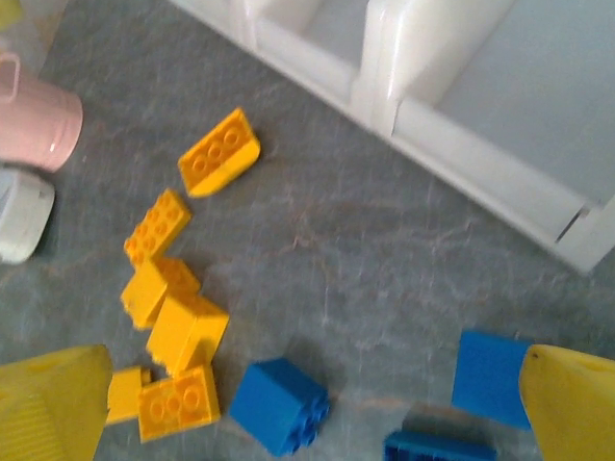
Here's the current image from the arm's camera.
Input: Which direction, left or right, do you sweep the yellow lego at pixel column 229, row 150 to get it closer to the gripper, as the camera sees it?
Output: right
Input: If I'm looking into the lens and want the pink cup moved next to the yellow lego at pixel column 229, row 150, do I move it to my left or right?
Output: left
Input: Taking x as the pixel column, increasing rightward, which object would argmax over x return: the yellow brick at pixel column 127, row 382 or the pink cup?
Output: the yellow brick
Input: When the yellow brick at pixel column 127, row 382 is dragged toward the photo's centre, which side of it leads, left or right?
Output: right
